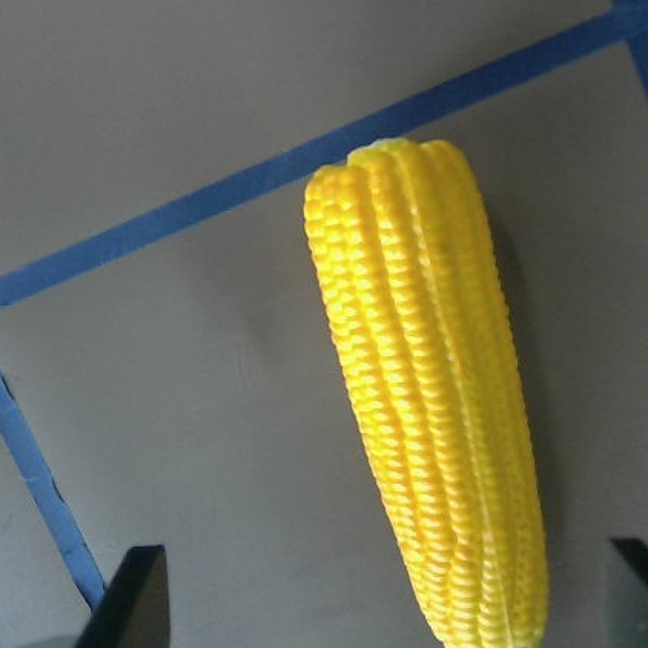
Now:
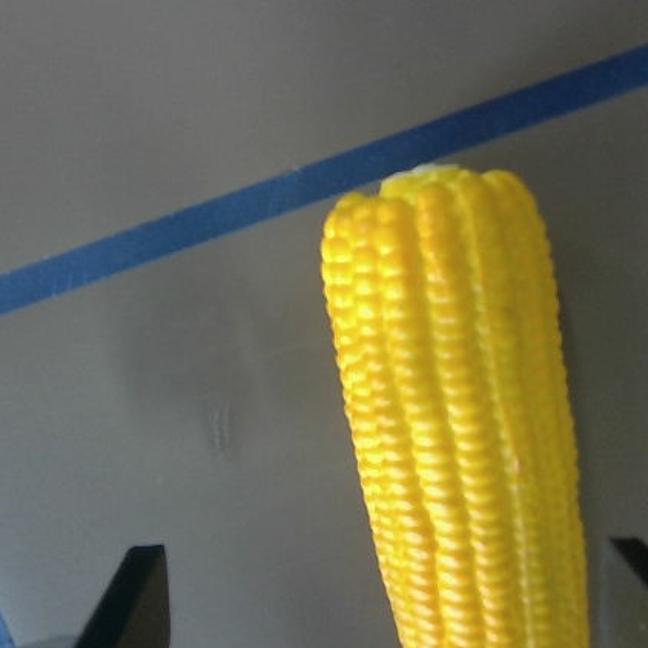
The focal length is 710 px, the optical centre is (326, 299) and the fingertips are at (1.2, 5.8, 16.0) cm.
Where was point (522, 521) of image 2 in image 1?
[468, 410]
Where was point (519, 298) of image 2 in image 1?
[454, 236]
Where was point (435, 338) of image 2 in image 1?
[388, 271]
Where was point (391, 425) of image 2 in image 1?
[362, 342]
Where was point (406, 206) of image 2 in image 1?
[361, 171]
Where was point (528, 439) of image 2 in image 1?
[468, 346]
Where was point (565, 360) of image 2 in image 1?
[503, 287]
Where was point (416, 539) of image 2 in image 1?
[389, 431]
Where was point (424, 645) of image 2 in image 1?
[403, 517]
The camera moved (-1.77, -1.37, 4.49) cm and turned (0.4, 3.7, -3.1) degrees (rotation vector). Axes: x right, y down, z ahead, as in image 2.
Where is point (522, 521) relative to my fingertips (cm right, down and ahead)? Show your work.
In image 1: (468, 410)
Lens distortion: small
With the camera's turn undone = (468, 410) rotated by (-0.4, -3.7, 3.1) degrees = (415, 420)
Parallax in x = 415 − 522 = -107 px
Pixels from centre = 415 − 326 = 89 px
Depth = (focal length × move right − pixels from centre × move ahead) / parallax = (710 × (-1.77) − 89 × 4.49) / (-107) = (-1256.7 − 399.61) / (-107) = -1656.31 / (-107) = 15.5 cm
Right of the camera = (x − centre x) × depth / focal length = (522 − 326) × 15.5 / 710 = 4.3 cm
Down from the camera = (y − centre y) × depth / focal length = (521 − 299) × 15.5 / 710 = 4.8 cm
Offset = (right, down, depth) − fingertips = (4.3, 4.8, 15.5) − (1.2, 5.8, 16.0) = (3.1, -1.0, -0.5) cm
If I closed now, would that point be between the fingertips? maybe
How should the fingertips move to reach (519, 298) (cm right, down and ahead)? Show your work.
In image 1: (454, 236)
Lens distortion: small
With the camera's turn undone = (454, 236) rotated by (-0.4, -3.7, 3.1) degrees = (410, 247)
Parallax in x = 410 − 519 = -109 px
Pixels from centre = 410 − 326 = 84 px
Depth = (focal length × move right − pixels from centre × move ahead) / parallax = (710 × (-1.77) − 84 × 4.49) / (-109) = (-1256.7 − 377.16) / (-109) = -1633.86 / (-109) = 15.0 cm
Right of the camera = (x − centre x) × depth / focal length = (519 − 326) × 15.0 / 710 = 4.1 cm
Down from the camera = (y − centre y) × depth / focal length = (298 − 299) × 15.0 / 710 = 0.0 cm
Offset = (right, down, depth) − fingertips = (4.1, 0.0, 15.0) − (1.2, 5.8, 16.0) = (2.9, -5.8, -1.0) cm
If I closed now, would that point be between the fingertips? no
